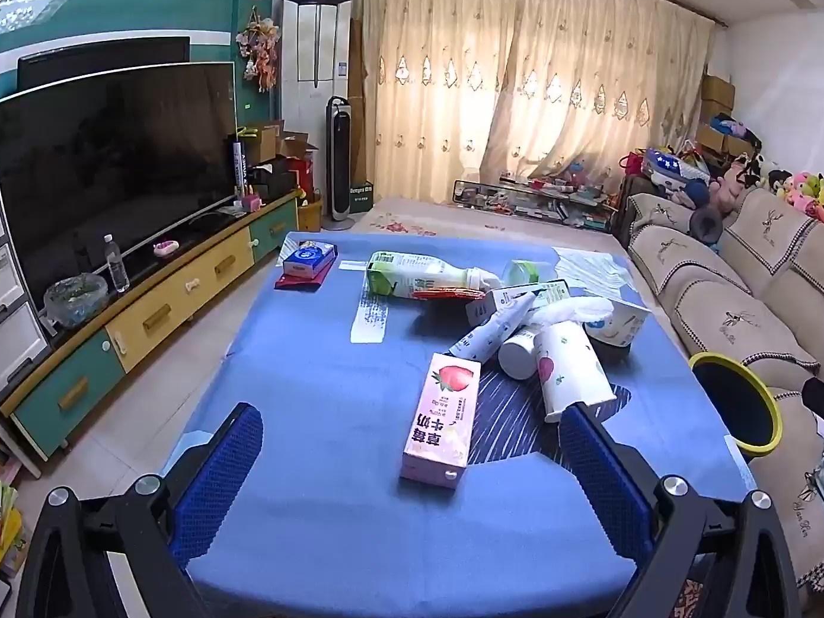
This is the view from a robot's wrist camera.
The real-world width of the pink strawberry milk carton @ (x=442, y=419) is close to 5 cm.
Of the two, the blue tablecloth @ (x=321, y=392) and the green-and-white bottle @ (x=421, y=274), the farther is the green-and-white bottle.
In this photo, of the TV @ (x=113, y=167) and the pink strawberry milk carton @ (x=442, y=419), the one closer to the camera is the pink strawberry milk carton.
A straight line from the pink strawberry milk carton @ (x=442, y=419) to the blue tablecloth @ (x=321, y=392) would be 13 cm long.
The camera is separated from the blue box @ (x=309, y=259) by 53 cm.
